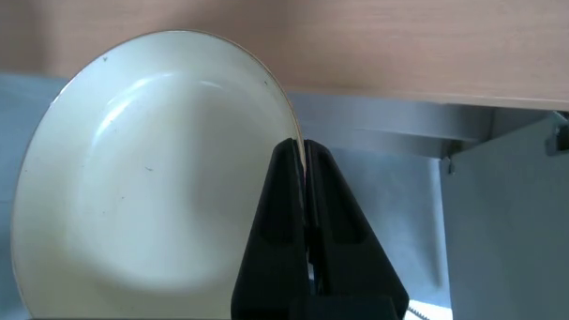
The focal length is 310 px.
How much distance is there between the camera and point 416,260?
85.4cm

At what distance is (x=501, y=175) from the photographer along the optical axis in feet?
1.282

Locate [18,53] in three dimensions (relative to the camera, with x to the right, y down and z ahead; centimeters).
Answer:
(-26.3, -10.6, 29.6)

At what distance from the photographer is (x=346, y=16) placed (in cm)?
21.7

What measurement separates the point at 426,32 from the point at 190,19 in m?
0.179

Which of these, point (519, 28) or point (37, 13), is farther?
point (37, 13)

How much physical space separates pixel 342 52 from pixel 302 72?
1.22 inches

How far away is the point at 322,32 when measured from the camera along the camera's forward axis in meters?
0.219

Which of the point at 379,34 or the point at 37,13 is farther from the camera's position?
the point at 37,13

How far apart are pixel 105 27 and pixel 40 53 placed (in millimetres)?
76

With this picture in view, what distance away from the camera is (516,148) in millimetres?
359

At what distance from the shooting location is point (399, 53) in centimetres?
20.3

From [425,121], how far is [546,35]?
361mm

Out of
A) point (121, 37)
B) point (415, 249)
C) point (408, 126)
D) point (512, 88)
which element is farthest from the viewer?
point (415, 249)

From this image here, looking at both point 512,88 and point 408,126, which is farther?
point 408,126

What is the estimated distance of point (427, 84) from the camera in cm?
19.5

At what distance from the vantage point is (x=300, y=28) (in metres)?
0.224

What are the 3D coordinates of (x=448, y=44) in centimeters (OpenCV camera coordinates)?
(10.4, -7.4, 19.7)

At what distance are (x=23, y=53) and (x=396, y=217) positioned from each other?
85.2 cm

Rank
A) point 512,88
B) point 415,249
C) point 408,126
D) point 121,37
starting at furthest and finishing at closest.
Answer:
point 415,249 → point 408,126 → point 121,37 → point 512,88

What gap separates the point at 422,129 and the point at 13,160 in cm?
74.2

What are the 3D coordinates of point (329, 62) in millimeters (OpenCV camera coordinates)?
(31, -68, 214)

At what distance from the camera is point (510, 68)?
0.609 feet
